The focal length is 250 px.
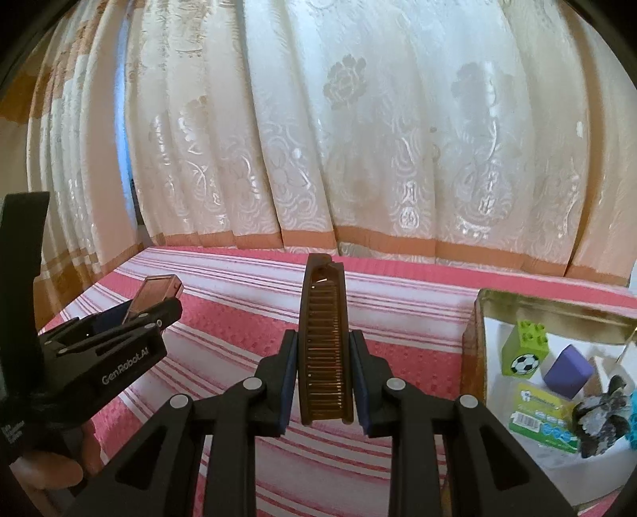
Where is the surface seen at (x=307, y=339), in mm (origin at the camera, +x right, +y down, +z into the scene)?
(-6, 31, 114)

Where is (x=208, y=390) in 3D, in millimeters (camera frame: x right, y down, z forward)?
(-97, 100, 176)

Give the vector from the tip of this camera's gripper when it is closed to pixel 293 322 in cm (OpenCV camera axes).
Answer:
(-3.0, 1.5, 12.4)

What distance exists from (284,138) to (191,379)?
12.00 inches

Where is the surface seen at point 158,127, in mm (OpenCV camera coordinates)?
(-317, -286, 334)

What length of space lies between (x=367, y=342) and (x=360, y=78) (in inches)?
12.50

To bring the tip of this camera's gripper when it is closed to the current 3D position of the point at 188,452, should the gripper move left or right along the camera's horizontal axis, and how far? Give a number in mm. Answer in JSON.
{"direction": "left", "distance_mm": 40}

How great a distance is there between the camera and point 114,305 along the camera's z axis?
0.292 m

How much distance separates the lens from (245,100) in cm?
27.5

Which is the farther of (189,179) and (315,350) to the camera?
(189,179)

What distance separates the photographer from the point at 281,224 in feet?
1.262

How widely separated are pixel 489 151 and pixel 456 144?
1.82 inches

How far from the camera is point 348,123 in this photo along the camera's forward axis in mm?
292

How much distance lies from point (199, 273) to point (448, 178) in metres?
0.402

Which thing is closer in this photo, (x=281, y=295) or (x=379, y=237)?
(x=281, y=295)

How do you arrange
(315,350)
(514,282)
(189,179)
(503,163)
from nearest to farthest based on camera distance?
1. (315,350)
2. (503,163)
3. (514,282)
4. (189,179)

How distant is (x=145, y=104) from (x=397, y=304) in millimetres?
585

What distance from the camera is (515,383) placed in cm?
14.2

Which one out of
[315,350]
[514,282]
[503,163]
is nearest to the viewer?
[315,350]

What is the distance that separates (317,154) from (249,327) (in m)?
0.256

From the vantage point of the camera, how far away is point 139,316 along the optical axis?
0.121m

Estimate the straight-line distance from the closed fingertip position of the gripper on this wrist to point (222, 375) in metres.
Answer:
0.122

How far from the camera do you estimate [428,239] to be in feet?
1.083

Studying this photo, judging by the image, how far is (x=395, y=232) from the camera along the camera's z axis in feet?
1.123

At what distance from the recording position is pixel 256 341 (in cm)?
23.1

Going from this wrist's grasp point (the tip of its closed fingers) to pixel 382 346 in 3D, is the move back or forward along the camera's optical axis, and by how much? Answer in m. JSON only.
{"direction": "forward", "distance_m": 0.086}
